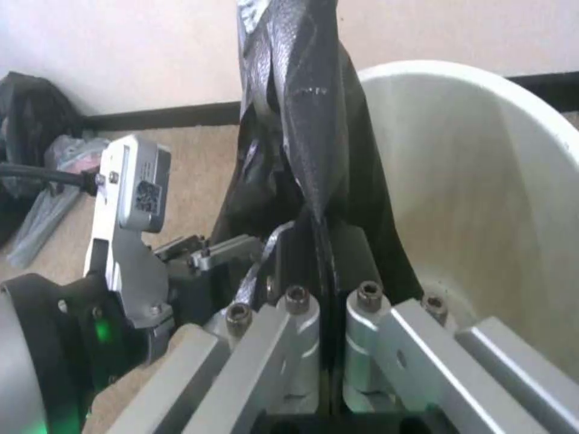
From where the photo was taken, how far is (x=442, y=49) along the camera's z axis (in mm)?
461

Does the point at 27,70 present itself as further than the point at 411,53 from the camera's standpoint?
Yes

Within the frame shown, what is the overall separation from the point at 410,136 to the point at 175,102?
665 millimetres

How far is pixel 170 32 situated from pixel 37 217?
0.658 m

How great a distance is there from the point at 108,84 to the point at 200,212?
0.425 metres

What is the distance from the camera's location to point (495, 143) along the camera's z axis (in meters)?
0.256

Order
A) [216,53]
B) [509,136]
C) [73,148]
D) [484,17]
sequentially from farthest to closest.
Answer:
[73,148], [216,53], [484,17], [509,136]

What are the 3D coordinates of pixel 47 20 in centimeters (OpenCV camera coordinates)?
(-57.4, -34.6, 67.8)

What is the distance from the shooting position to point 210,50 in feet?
1.980

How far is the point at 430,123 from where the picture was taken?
29.0 cm

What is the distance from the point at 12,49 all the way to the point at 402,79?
3.527 ft

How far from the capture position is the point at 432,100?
276mm

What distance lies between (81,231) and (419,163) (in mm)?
901

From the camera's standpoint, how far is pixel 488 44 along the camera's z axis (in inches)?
17.05

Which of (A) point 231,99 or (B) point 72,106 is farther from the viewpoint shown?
(B) point 72,106

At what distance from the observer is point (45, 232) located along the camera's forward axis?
2.839 feet

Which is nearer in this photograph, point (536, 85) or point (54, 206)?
point (536, 85)

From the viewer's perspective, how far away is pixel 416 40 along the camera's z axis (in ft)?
1.518

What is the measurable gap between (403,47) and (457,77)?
25.6cm

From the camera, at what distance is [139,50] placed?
2.190 feet

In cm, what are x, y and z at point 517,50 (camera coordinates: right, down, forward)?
(33.1, -18.3, 42.6)

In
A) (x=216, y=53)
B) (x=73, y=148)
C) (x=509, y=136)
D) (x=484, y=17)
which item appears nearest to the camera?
(x=509, y=136)

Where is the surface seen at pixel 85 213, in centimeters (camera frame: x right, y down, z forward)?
(-60.5, -0.7, 85.0)
